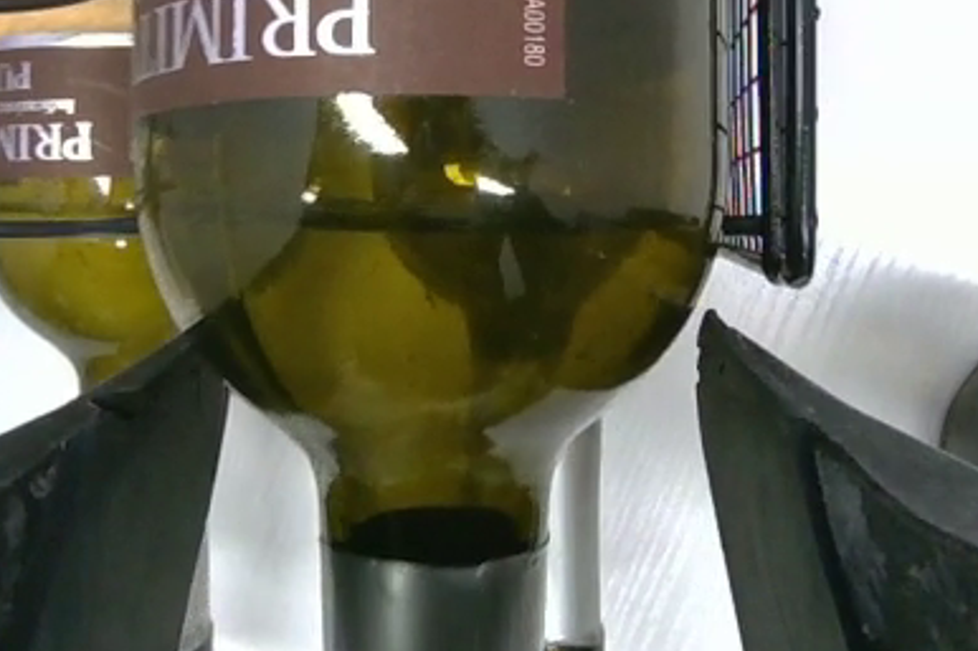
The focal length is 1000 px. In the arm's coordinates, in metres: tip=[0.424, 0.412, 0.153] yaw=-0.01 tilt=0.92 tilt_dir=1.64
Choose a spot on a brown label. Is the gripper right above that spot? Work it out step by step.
Brown label: at (46, 102)
Spot straight below the gripper: (460, 354)
Offset right in the picture ≈ -0.089 m
Offset up in the picture ≈ 0.047 m
Picture right, in the arm's axes = (cos(yaw), sin(yaw)) = (cos(-0.01), sin(-0.01)) = (1.000, -0.010)
Picture up, in the arm's axes = (-sin(yaw), cos(yaw)) = (0.010, 1.000)
Move = offset right × picture right + offset up × picture up = -0.089 × (1.000, -0.010) + 0.047 × (0.010, 1.000) = (-0.089, 0.048) m
New position = tip + move = (0.424, 0.412) + (-0.089, 0.048) = (0.335, 0.460) m
Length of the move = √((-0.089)² + 0.048²) = 0.101 m
Lined up (within 0.02 m)? 0.101 ≥ 0.02, so no
